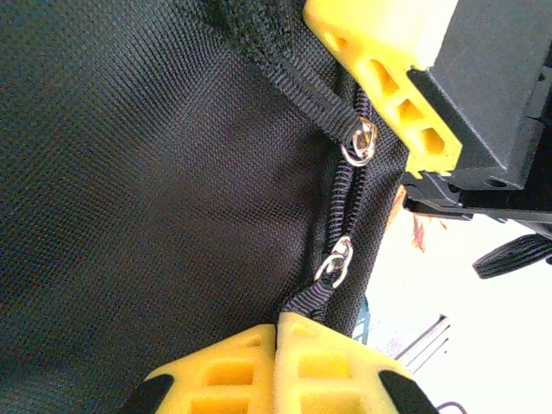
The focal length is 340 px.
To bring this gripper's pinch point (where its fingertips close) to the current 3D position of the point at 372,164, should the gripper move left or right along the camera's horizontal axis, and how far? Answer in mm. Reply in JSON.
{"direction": "right", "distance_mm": 29}

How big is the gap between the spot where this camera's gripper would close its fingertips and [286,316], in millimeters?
7

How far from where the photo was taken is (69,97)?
2.88 inches

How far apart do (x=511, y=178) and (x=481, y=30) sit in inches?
1.56

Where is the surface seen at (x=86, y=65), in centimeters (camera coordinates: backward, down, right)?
(-7.2, -3.1, -4.0)

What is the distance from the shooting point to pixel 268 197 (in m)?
0.101

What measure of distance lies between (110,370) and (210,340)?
28 millimetres

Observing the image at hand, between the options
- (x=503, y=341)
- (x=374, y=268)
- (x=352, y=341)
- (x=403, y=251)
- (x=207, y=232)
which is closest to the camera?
(x=352, y=341)

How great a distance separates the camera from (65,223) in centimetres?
8.2

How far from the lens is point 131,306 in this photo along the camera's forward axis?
0.091 metres

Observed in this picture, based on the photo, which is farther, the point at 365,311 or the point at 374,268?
the point at 365,311

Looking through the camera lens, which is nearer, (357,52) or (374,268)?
(357,52)

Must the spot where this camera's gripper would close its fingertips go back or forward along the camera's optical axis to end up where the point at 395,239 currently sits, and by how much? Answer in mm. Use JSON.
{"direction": "forward", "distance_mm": 282}

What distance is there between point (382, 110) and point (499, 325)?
715 mm

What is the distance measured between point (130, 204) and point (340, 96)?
65mm

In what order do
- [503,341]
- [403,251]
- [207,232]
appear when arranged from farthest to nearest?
[503,341], [403,251], [207,232]

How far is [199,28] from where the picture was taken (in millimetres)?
79

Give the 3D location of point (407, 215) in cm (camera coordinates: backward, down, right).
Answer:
(-39.6, 0.9, 15.9)

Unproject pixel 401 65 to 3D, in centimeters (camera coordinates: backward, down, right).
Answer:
(-8.0, -3.4, 3.1)

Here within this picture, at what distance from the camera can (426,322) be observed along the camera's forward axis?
59.3 centimetres

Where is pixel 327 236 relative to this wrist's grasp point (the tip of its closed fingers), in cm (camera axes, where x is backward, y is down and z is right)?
(-0.8, -2.6, 1.5)

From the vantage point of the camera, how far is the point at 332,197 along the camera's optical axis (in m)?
0.101

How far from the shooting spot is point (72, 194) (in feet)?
0.264

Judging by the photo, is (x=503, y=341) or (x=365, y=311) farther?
(x=503, y=341)

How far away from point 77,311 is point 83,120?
0.049 m

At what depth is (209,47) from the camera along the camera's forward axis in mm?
82
